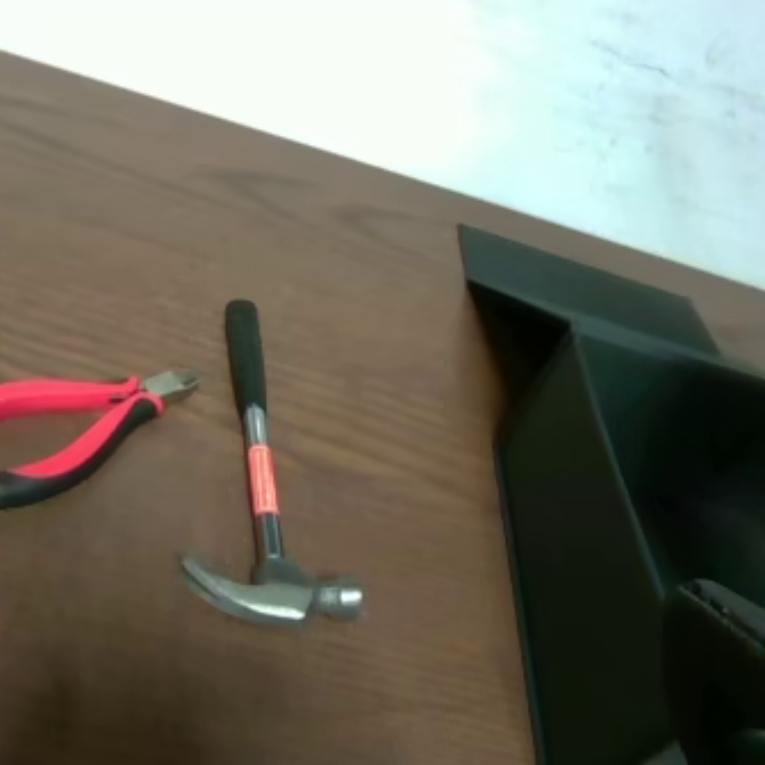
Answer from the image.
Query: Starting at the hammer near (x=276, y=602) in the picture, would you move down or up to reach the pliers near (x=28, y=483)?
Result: Up.
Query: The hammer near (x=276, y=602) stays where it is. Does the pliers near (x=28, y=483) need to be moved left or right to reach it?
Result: Right.
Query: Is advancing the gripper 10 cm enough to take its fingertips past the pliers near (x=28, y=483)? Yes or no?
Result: No.
